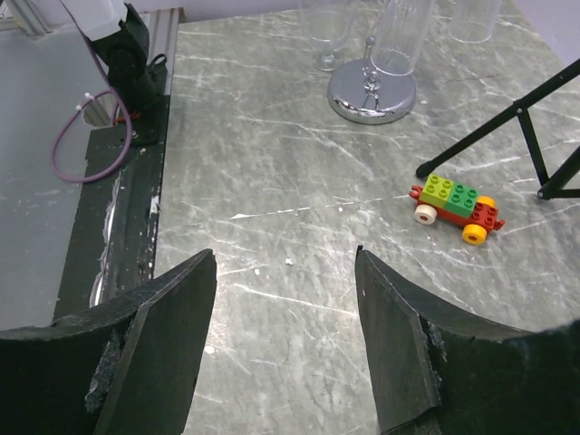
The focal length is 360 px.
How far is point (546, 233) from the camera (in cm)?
46.0
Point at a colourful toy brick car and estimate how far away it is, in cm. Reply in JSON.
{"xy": [444, 198], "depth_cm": 43.9}
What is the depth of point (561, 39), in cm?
63.5
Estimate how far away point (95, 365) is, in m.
0.063
